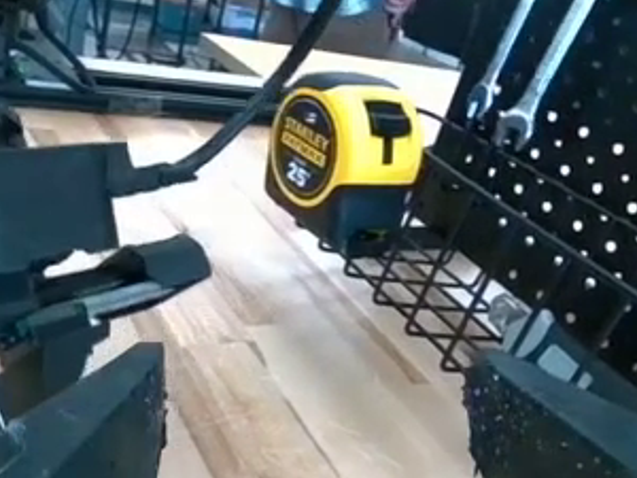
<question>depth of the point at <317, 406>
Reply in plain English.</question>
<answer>Measured from the camera, the point at <317, 406> is 34.3 cm away.</answer>
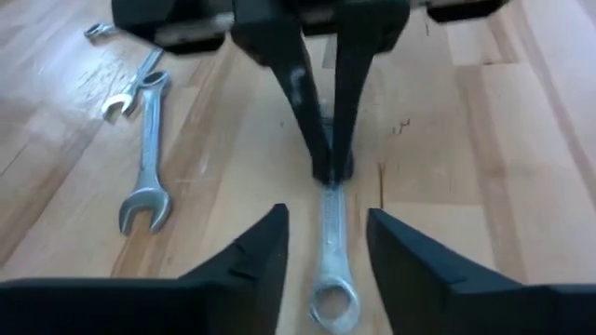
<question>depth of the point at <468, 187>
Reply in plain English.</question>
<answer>Measured from the camera, the point at <468, 187> is 14.6 cm away.</answer>
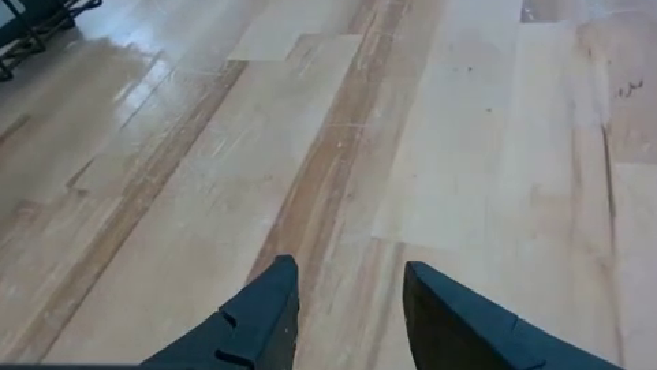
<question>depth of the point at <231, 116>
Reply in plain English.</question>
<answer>Measured from the camera, the point at <231, 116> is 25.6 cm away.</answer>
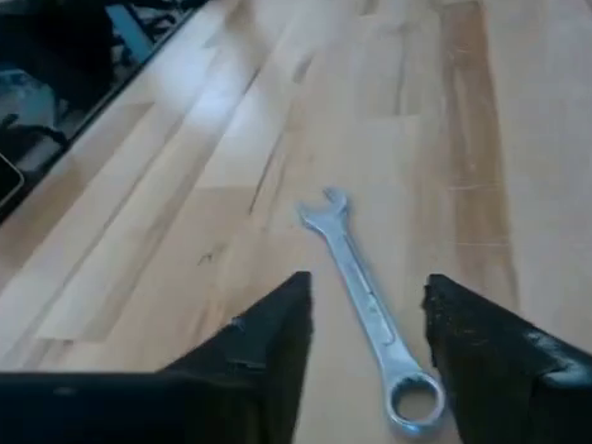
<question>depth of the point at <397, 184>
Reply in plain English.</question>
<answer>Measured from the camera, the point at <397, 184> is 20.9 cm away.</answer>
